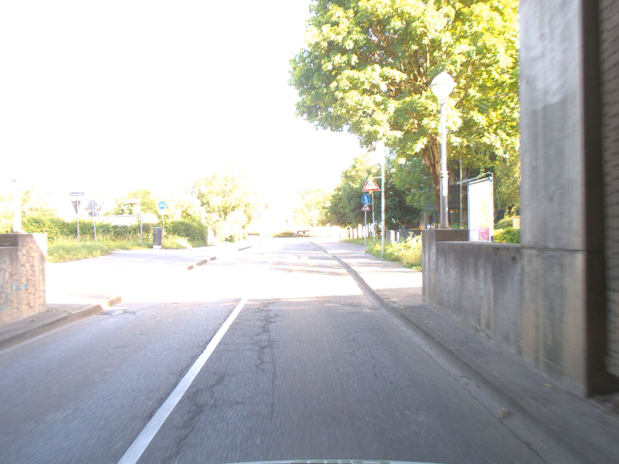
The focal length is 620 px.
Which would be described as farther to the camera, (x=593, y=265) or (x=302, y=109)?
(x=302, y=109)

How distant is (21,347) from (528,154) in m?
7.42

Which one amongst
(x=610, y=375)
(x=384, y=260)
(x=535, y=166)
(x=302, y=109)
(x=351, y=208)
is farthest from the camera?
(x=351, y=208)

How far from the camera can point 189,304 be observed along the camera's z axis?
13807 millimetres

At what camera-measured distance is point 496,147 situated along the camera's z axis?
81.2 ft

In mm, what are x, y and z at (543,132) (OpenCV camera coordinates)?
(2324, -944, 6203)

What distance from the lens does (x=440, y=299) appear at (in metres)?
10.8

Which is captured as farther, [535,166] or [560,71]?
[535,166]

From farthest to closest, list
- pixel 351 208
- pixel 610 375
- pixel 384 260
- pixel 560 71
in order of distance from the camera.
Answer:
pixel 351 208, pixel 384 260, pixel 560 71, pixel 610 375

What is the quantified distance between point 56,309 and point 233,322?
166 inches

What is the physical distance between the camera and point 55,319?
11.1m

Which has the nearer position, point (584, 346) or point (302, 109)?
point (584, 346)

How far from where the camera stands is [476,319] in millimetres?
8636

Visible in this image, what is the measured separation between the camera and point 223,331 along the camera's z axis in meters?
9.58

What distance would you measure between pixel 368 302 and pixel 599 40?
9.34 m

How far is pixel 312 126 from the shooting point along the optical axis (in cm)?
2174

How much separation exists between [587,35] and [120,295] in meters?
12.5

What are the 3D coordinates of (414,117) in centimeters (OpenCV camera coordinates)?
(385, -400, 2286)

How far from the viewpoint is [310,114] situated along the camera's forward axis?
77.3 ft

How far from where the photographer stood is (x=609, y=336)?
17.2 ft

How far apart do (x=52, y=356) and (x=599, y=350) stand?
261 inches

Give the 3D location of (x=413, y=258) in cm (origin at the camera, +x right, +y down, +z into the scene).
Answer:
(408, 99, 2444)

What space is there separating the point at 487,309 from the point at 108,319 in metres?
7.53
